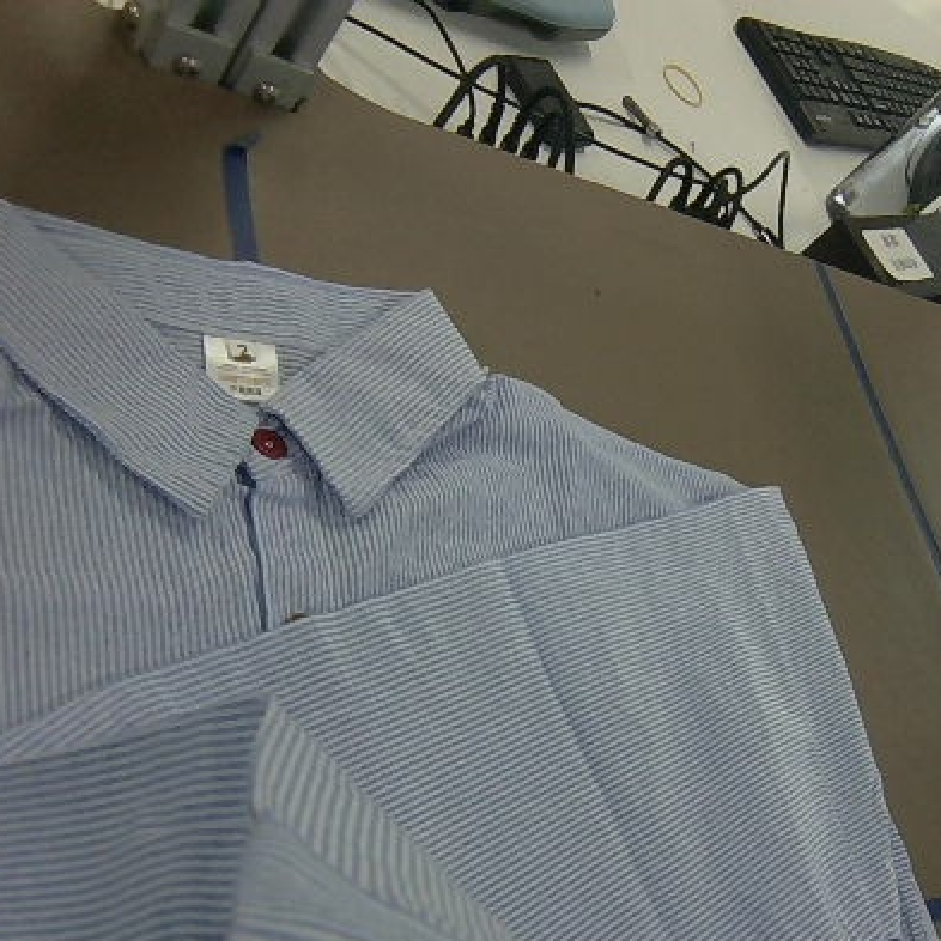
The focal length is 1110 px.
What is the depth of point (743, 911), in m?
0.41
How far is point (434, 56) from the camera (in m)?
0.73
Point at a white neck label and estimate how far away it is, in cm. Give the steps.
Position in the image: (240, 360)
Edges: (204, 367), (278, 374)
Size in the image = √((278 - 204)² + (374 - 367)²) = 74 px
True size ≈ 2.5 cm
Distance = focal length × true size / size in the image = 1110 × 2.5 / 74 = 37.5 cm
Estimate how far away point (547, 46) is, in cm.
83.4
